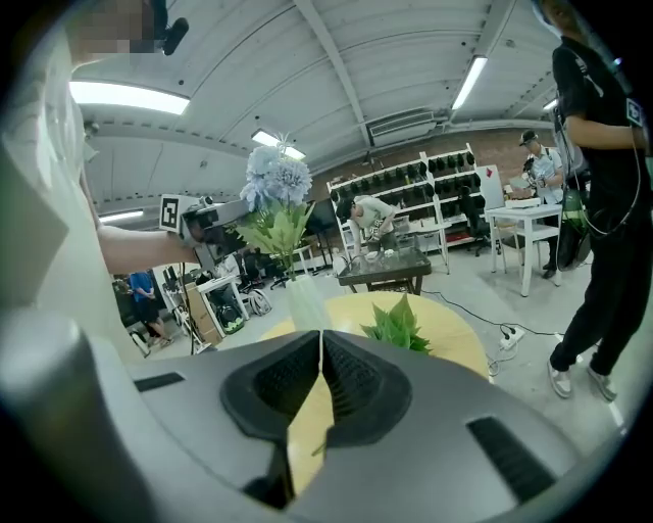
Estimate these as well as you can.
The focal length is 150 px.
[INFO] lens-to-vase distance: 0.26 m
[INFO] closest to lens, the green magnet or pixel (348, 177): Not in the image
